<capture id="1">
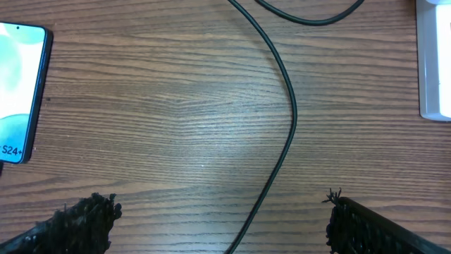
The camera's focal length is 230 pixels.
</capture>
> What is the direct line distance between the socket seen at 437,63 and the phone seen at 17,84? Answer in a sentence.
The socket seen at 437,63 and the phone seen at 17,84 sit about 16.8 in from each other.
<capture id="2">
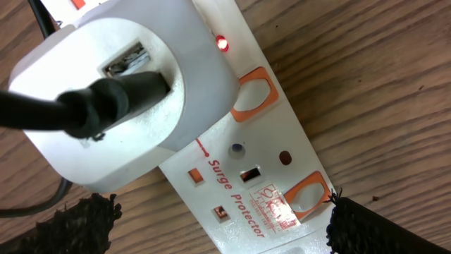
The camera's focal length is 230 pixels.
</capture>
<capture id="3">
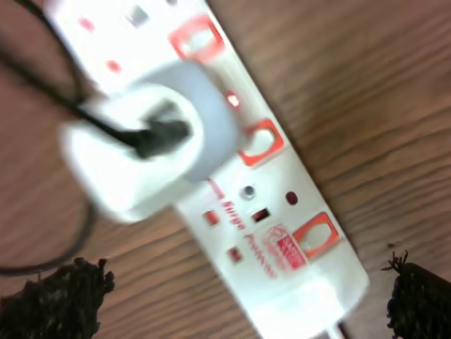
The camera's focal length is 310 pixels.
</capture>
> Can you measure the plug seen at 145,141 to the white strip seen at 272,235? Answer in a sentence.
The Euclidean distance from the plug seen at 145,141 to the white strip seen at 272,235 measures 3.3 in.
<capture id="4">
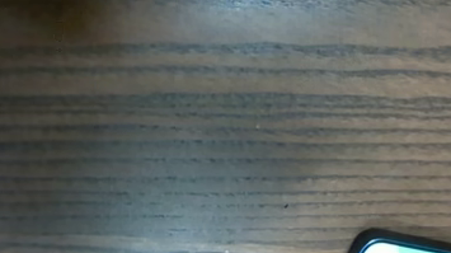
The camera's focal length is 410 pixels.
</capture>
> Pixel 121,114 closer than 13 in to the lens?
Yes
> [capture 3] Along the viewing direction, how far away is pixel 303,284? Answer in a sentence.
The camera is separated from pixel 303,284 by 5.9 in.
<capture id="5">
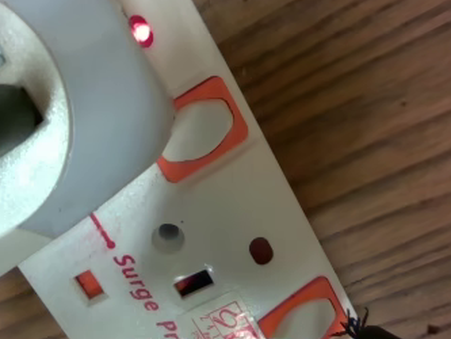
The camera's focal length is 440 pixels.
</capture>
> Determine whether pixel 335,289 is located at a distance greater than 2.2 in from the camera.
Yes
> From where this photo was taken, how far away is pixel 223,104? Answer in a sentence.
The distance between the lens and pixel 223,104 is 3.8 in.
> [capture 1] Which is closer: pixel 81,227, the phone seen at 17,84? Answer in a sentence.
Comparing pixel 81,227 with the phone seen at 17,84, the nearer to the camera is pixel 81,227.
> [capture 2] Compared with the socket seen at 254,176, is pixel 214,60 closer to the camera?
Yes
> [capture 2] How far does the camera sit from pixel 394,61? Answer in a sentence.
Pixel 394,61 appears at a camera distance of 4.2 in.
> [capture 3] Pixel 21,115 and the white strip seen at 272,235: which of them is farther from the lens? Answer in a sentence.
Between pixel 21,115 and the white strip seen at 272,235, the object deeper in the scene is pixel 21,115.
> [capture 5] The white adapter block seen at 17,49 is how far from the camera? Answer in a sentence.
Looking through the camera, the white adapter block seen at 17,49 is about 2.1 in away.
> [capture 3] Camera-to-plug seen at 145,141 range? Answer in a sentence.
Measured from the camera, the plug seen at 145,141 is 3.7 in away.
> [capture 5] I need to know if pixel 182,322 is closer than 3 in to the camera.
No
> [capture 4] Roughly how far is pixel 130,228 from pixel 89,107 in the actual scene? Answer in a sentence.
The 3D distance between pixel 130,228 and pixel 89,107 comes to 2.0 in.
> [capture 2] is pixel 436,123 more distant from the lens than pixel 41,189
No
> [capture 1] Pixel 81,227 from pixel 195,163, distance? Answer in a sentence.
The Euclidean distance from pixel 81,227 to pixel 195,163 measures 6.6 in.
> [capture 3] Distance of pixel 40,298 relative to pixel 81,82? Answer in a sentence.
Pixel 40,298 lies at a distance from pixel 81,82 of about 5.4 in.
